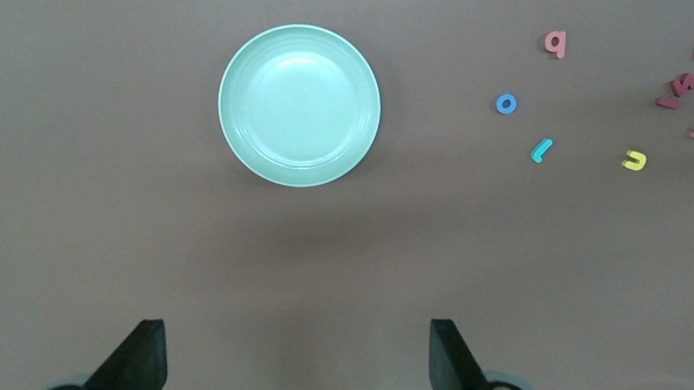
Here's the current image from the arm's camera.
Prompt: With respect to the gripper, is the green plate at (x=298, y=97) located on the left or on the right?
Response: left

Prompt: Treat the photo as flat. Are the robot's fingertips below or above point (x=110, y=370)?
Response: above

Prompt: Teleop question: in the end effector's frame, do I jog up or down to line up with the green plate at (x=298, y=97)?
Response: up

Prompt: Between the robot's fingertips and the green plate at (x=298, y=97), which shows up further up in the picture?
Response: the green plate at (x=298, y=97)

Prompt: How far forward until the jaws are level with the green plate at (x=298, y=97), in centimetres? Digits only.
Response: 40.9

